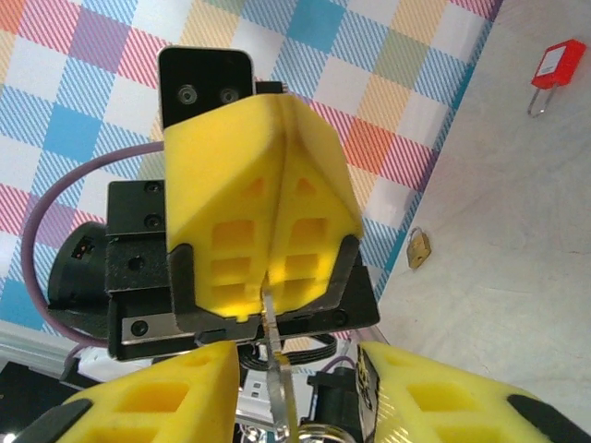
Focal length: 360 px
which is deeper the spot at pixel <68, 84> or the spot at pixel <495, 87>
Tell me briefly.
It would be the spot at pixel <68, 84>.
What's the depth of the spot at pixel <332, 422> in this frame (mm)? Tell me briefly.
397 mm.
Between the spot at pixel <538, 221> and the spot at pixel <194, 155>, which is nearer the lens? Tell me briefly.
That would be the spot at pixel <194, 155>.
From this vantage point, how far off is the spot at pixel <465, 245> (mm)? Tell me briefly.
494 mm.
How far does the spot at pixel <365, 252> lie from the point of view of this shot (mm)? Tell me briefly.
Roughly 744 mm from the viewpoint.
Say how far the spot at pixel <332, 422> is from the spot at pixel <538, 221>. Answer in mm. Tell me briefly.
It's about 312 mm.
